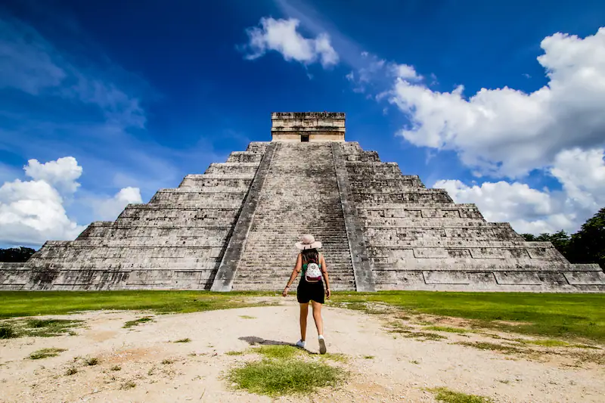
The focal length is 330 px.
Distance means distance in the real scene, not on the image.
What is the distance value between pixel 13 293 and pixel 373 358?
45.2ft

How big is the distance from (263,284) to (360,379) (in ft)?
28.9

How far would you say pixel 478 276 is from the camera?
42.4ft

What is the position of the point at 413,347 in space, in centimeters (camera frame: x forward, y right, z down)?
(446, 149, 196)

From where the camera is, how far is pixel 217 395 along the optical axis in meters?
2.82

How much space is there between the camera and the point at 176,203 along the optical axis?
56.1 ft

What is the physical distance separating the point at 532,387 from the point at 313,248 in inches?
107

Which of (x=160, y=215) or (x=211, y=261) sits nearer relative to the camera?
(x=211, y=261)

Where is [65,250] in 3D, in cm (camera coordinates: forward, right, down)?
(1439, -1025, 213)

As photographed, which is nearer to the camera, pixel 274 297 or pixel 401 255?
pixel 274 297

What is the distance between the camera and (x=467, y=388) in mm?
3070

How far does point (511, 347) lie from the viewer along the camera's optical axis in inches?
177

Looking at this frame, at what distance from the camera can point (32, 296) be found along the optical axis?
10797 mm

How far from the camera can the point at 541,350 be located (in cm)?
438

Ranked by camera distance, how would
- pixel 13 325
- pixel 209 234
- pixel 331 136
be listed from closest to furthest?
pixel 13 325 → pixel 209 234 → pixel 331 136

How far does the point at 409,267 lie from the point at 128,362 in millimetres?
11370

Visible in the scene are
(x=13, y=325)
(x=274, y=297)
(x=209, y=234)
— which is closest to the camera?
(x=13, y=325)

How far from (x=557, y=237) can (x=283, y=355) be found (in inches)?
1525

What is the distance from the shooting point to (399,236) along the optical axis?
47.5 feet

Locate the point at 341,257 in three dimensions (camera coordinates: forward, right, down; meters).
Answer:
(12.88, 1.51, 2.17)

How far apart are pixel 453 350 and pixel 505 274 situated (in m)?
10.5

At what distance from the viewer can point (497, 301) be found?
375 inches
